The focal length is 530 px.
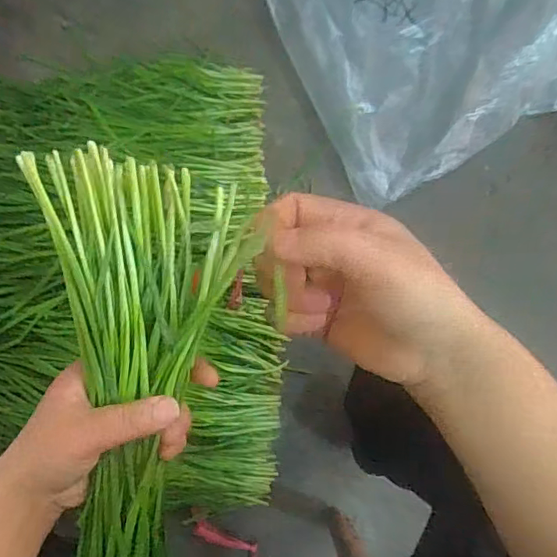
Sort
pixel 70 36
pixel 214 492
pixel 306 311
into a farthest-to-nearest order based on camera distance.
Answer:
pixel 70 36
pixel 214 492
pixel 306 311

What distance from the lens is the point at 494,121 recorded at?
0.83 metres

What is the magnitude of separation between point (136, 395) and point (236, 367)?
0.43 m

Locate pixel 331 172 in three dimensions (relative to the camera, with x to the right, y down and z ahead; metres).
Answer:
(0.064, -0.148, 0.844)

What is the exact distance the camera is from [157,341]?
28.7cm

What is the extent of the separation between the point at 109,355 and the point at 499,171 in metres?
0.76

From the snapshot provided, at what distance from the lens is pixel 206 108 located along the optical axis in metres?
0.77

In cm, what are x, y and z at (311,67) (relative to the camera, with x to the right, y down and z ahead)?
(3.2, -29.7, 83.8)

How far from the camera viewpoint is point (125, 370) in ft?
0.91

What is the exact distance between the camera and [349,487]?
0.79 m

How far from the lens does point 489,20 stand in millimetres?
893

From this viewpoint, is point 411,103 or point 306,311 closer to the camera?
point 306,311

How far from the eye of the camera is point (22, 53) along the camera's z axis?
2.602 feet

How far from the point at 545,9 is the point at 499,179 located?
0.25m

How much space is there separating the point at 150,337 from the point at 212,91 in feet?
1.88

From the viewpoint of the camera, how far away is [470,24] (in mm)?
890

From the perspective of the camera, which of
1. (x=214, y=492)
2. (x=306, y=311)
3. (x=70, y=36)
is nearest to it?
(x=306, y=311)

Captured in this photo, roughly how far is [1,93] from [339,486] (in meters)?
0.78

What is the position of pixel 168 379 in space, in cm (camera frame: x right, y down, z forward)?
(-6.5, 5.9, 29.0)

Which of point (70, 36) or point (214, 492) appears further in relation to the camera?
point (70, 36)

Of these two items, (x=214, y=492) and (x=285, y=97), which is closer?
(x=214, y=492)

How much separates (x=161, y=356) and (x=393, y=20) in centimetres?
74.1

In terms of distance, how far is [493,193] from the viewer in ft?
2.95
